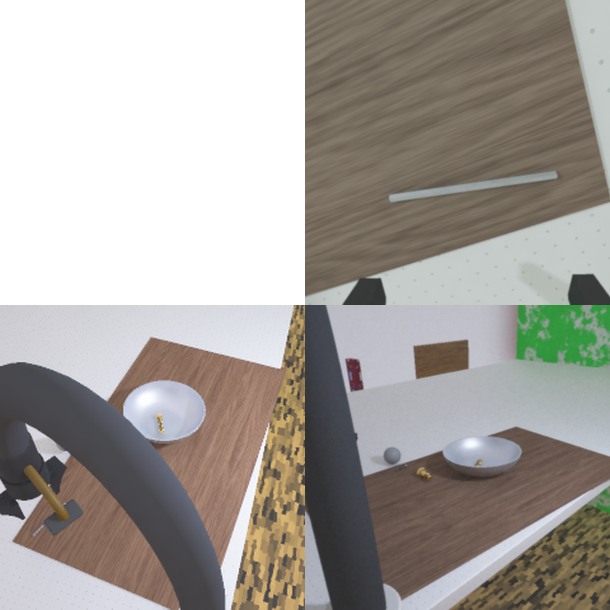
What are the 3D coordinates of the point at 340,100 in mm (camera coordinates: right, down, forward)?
(-48, -21, 113)

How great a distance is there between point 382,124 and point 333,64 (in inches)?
1.15

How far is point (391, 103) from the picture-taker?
11.2 centimetres

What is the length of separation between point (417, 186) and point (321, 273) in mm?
91

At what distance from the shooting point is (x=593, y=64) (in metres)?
0.102

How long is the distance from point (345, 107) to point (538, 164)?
88mm

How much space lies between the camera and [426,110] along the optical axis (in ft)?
0.371

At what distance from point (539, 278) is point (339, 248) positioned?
12.2 centimetres

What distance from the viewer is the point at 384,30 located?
9.9 cm

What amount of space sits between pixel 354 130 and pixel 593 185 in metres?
0.115

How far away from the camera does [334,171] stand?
13.0 centimetres

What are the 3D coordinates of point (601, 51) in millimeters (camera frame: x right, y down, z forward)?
(56, -39, 100)

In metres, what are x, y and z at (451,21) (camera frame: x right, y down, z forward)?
(-0.002, -0.047, 0.096)

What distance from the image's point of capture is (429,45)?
0.330 ft

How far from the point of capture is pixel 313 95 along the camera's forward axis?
11.3 cm

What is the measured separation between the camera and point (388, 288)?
17.5 cm

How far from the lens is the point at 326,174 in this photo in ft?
0.432
